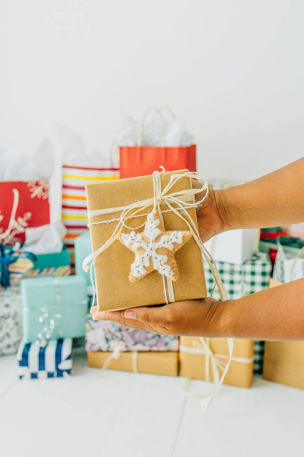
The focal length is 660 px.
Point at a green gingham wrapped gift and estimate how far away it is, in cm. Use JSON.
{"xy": [243, 287], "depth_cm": 141.1}
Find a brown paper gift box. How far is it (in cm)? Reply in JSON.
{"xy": [124, 257], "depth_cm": 99.7}
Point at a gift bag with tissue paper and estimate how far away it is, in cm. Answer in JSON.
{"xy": [76, 181], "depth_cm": 157.1}
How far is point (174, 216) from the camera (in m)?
0.997
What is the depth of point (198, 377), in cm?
142.9
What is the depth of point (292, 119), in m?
1.577
